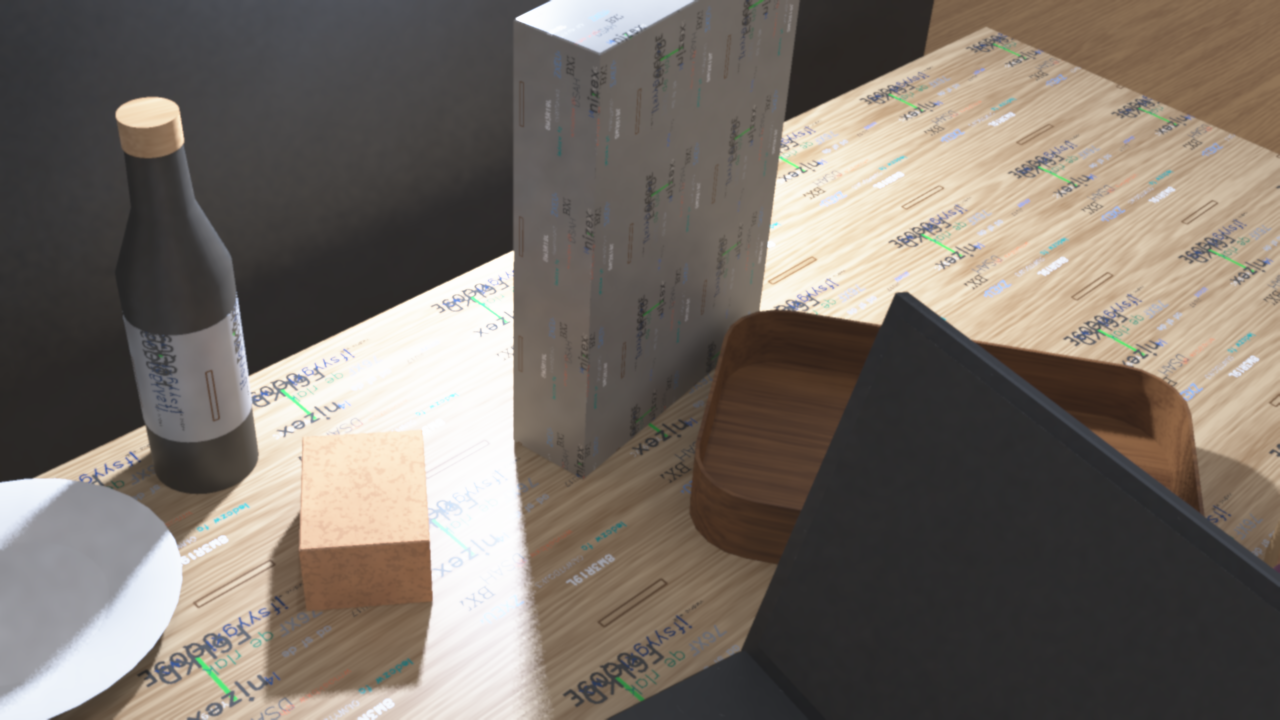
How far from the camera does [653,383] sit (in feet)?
2.987

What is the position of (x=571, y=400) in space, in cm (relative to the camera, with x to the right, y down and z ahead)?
(-3.9, 2.3, 85.7)

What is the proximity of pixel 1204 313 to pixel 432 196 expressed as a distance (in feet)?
1.816

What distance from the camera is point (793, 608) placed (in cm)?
74.6

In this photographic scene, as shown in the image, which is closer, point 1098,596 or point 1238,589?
point 1238,589

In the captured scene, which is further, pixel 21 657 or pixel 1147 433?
pixel 1147 433

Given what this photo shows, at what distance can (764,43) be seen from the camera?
84.5cm

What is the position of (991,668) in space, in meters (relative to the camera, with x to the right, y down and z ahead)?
(0.153, 0.134, 0.653)

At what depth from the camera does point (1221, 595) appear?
56.6 centimetres

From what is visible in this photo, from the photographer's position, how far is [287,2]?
0.913 meters

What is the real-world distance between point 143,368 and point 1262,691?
0.572 meters

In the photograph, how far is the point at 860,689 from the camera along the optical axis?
71.4cm

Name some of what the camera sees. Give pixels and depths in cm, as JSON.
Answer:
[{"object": "bottle", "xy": [181, 313], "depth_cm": 78.3}]

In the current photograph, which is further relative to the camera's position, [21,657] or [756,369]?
[756,369]

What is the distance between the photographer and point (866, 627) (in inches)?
27.88

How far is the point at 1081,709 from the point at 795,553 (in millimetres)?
170

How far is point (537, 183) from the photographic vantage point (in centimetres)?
78.6

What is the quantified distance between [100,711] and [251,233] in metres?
0.352
